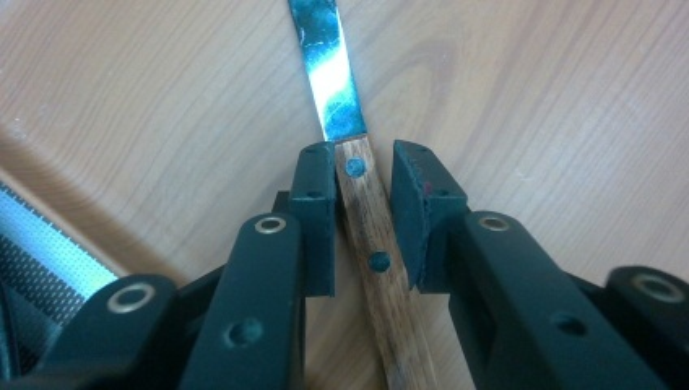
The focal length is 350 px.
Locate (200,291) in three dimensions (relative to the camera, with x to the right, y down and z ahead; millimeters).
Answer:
(-29, 19, 71)

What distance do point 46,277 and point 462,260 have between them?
5.07 inches

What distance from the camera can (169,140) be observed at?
0.13 metres

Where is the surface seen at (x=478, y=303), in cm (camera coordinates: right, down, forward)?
(2.7, 2.1, 7.0)

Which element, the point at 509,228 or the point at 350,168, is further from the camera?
the point at 350,168

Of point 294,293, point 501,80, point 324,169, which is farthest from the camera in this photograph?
point 501,80

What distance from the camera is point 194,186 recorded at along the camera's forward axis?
126 mm

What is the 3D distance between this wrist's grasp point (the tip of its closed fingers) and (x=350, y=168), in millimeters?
7

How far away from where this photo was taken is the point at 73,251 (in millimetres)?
114

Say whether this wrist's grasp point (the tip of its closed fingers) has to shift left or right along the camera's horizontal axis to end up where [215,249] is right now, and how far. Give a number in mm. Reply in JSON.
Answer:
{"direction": "left", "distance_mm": 51}

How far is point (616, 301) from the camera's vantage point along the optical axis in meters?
0.06

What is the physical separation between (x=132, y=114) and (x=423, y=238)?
0.11 m

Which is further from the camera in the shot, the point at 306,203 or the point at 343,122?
the point at 343,122

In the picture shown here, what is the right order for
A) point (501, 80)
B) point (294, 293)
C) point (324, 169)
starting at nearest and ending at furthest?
point (294, 293), point (324, 169), point (501, 80)

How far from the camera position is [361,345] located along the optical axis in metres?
0.13

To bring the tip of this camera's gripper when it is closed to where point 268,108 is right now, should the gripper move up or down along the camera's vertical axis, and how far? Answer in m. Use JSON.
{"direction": "up", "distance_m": 0.027}

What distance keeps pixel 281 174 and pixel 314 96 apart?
3.1 cm

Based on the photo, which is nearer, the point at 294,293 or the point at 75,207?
the point at 294,293

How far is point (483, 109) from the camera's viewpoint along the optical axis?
132 millimetres

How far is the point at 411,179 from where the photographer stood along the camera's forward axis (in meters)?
0.09

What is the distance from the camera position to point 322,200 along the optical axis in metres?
0.08

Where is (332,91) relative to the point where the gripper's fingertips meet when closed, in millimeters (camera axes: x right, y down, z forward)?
(-9, -29, 7)

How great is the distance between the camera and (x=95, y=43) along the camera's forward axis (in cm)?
12.6

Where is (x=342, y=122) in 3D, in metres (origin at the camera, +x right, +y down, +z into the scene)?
(-0.001, -0.024, 0.115)

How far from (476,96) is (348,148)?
56 millimetres

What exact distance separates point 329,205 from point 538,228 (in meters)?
0.09

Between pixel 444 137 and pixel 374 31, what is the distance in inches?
1.87
